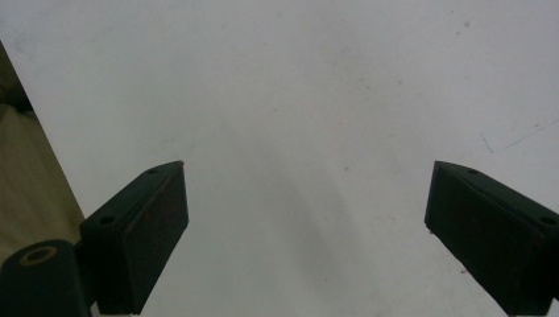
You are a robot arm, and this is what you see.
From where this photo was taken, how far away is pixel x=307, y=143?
around 7.1 inches
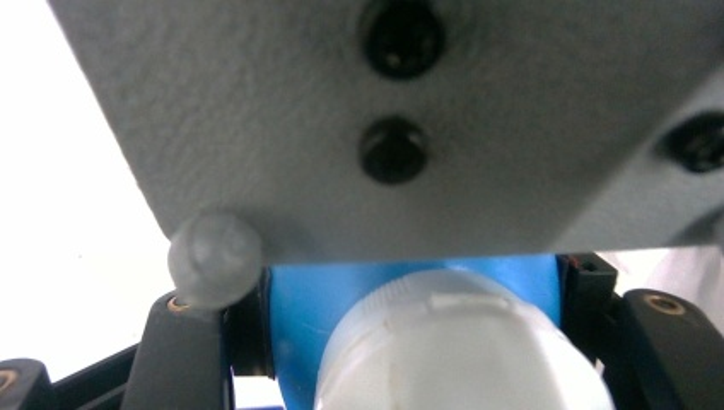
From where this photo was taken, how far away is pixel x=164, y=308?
around 2.7 inches
